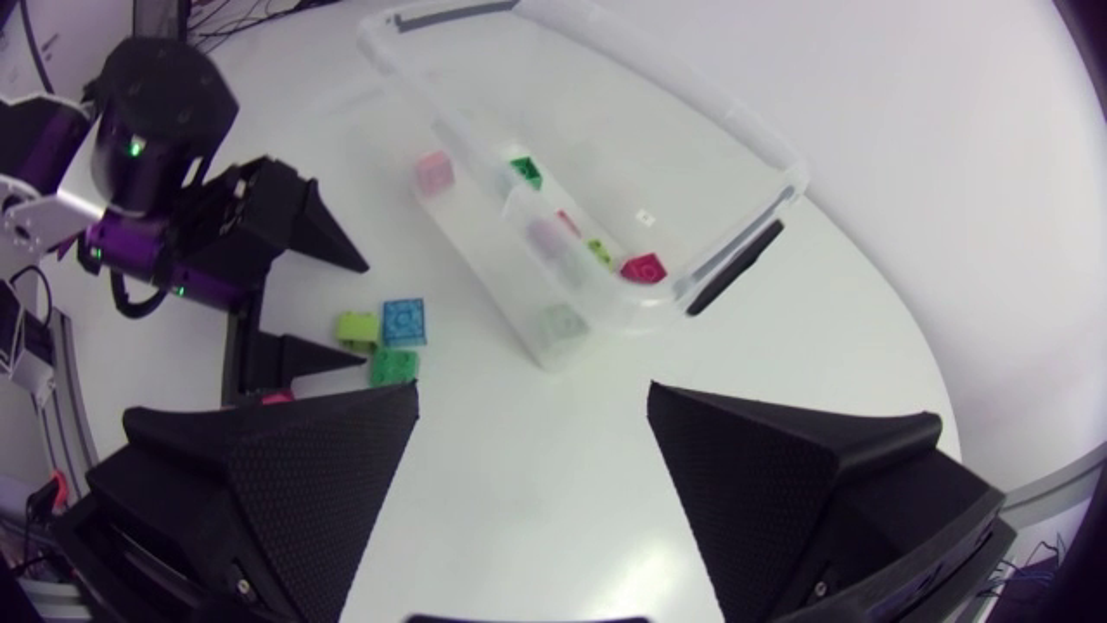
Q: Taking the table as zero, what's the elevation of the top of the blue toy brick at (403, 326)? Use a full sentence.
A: Measured up from the table, the highest point of the blue toy brick at (403, 326) is at 2.0cm.
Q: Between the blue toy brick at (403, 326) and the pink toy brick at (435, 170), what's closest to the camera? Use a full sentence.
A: Between the blue toy brick at (403, 326) and the pink toy brick at (435, 170), the one that comes first in depth is the blue toy brick.
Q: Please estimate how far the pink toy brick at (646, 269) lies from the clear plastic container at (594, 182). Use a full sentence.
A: distance from the pink toy brick at (646, 269) to the clear plastic container at (594, 182) is roughly 9.5cm
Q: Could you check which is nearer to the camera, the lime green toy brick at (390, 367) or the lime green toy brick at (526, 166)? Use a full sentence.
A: In this photo, of the lime green toy brick at (390, 367) and the lime green toy brick at (526, 166), the one closer to the camera is the lime green toy brick at (390, 367).
